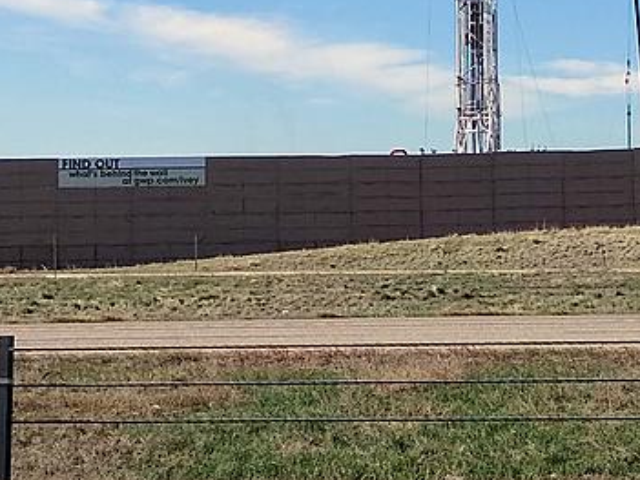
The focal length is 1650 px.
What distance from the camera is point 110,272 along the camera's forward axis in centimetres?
5170

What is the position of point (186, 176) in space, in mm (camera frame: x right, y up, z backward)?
(-5097, 2452, -63138)

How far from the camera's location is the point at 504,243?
55.1 meters

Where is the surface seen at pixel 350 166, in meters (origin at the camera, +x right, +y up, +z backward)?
(1.20, 2.81, -63.34)

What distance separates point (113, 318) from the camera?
1244 inches

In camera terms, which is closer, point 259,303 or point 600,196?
point 259,303

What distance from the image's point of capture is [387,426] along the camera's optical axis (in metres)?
15.1

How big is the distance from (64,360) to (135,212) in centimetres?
4215

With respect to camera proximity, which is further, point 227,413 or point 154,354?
point 154,354

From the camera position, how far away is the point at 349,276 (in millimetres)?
44299

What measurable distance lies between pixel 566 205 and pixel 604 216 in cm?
152

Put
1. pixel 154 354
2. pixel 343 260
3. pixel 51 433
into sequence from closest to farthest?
pixel 51 433 → pixel 154 354 → pixel 343 260

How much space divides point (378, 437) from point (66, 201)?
49.7 m

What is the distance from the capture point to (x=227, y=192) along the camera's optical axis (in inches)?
2491

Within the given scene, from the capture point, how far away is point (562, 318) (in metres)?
29.3

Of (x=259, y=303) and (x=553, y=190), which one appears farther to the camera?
(x=553, y=190)

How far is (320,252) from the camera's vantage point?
5828cm

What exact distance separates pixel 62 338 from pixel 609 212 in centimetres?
4002

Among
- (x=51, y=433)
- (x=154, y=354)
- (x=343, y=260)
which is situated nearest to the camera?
(x=51, y=433)

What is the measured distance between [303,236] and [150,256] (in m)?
5.90

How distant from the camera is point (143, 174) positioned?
6329 centimetres

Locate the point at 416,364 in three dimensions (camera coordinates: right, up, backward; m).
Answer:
(1.15, -1.47, -19.74)

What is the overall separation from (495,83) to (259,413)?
55.3 m
